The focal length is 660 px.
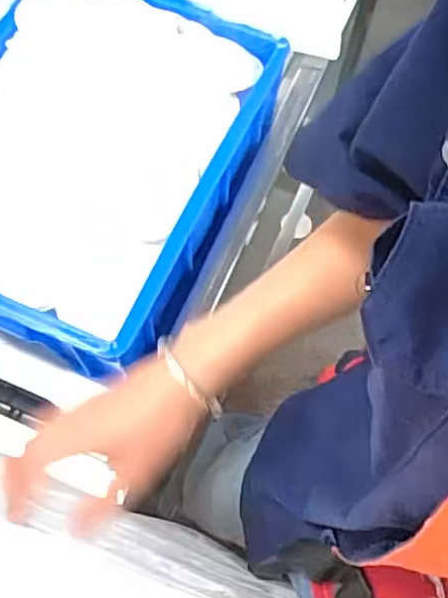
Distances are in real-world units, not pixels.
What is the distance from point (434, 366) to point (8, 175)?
57.3 cm

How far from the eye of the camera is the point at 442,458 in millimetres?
232

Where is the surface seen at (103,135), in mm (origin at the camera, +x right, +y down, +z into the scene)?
(-135, -183, 728)

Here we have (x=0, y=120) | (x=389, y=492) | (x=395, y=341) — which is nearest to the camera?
(x=395, y=341)

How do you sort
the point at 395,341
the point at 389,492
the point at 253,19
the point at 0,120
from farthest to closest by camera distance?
the point at 253,19 > the point at 0,120 > the point at 389,492 > the point at 395,341

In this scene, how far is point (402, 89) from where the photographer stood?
0.891ft

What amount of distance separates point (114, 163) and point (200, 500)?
0.428 m

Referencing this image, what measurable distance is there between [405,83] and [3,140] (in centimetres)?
53.0

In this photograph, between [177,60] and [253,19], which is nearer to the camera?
[177,60]

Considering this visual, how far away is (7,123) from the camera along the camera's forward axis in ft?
2.285

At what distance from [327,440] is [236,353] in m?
0.103

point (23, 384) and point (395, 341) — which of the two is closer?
point (395, 341)

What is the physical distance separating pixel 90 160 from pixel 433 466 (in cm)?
56.7

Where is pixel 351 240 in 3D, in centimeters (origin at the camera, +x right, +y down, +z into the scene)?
(7.5, -3.5, 39.1)

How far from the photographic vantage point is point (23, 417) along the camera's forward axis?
2.177 ft

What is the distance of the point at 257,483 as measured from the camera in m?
0.517

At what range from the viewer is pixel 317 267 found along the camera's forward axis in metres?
0.404

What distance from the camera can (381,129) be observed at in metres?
0.287

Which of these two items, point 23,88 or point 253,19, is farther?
point 253,19

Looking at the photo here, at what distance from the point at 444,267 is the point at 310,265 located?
0.607 feet

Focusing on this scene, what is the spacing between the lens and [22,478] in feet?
1.409

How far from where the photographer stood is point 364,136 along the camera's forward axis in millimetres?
291

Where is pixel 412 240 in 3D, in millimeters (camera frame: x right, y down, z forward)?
(62, -20, 220)
